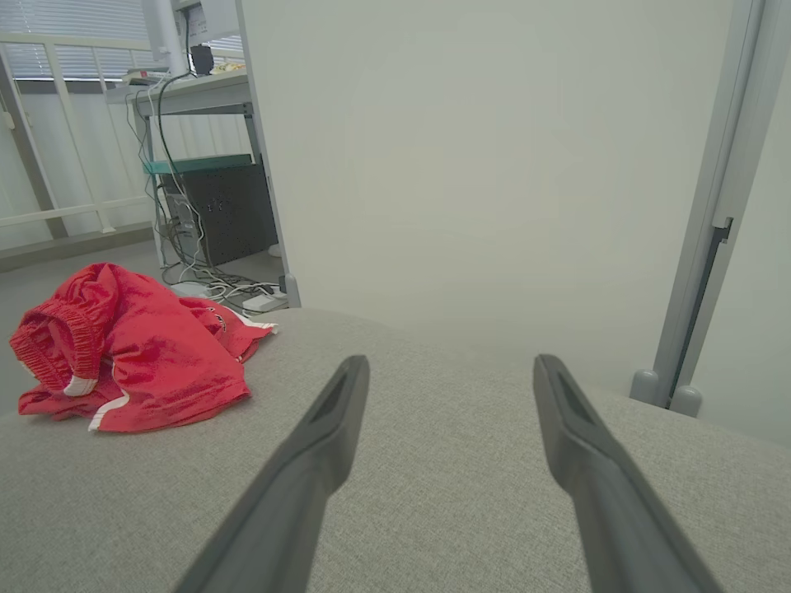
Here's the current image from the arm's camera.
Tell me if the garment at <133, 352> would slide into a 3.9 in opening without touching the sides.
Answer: No
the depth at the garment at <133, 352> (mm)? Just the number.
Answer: 374
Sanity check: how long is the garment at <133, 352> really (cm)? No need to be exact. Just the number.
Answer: 22
